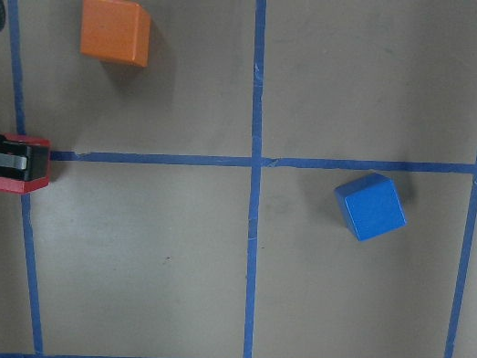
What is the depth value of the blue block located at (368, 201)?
That's 0.407 m.

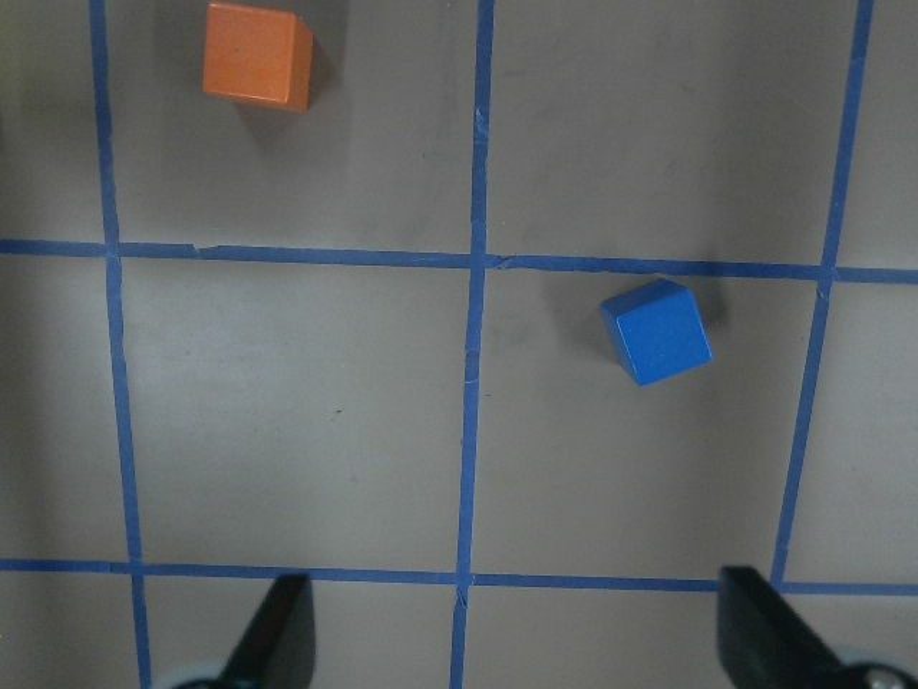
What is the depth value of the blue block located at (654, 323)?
That's 0.408 m.

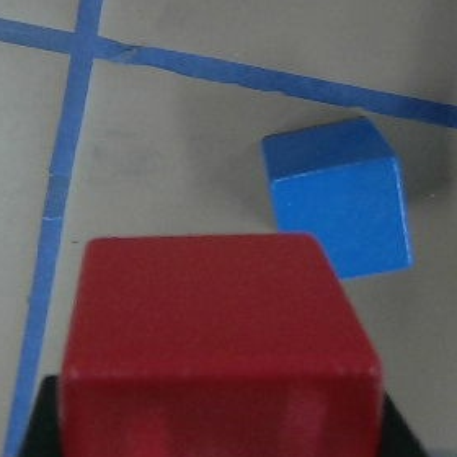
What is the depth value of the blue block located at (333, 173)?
That's 0.289 m.

